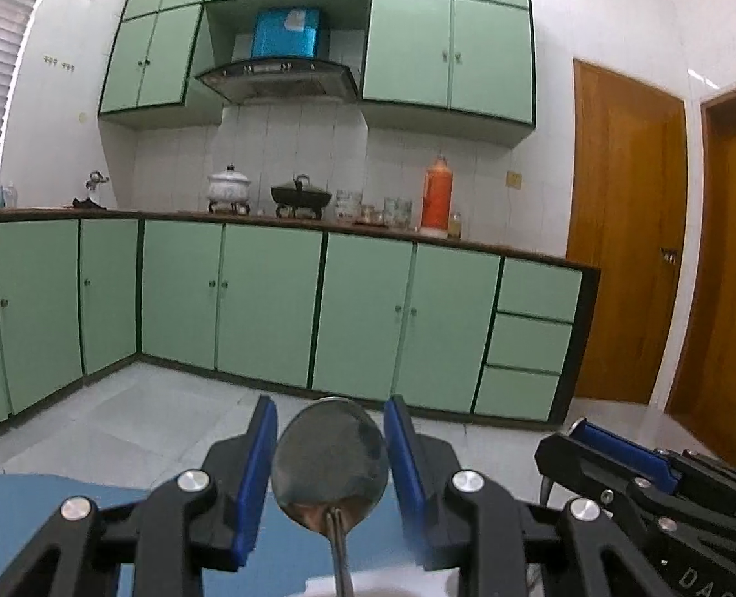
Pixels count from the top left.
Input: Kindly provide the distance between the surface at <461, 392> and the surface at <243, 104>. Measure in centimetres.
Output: 197.4 cm.
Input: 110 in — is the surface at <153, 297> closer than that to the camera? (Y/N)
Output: Y.
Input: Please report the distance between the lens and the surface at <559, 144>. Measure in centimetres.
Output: 193.4 cm.
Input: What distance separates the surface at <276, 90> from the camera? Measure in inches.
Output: 73.6 in.
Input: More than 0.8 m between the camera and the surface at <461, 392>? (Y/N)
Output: Y.
